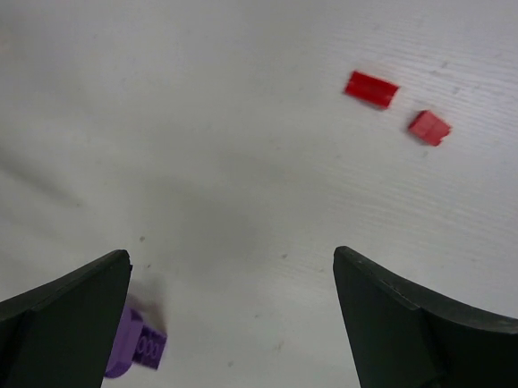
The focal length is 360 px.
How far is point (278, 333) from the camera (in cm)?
31.5
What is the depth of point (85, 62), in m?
0.29
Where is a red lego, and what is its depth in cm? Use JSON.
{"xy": [427, 126], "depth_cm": 23.5}
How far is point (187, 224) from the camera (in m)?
0.31
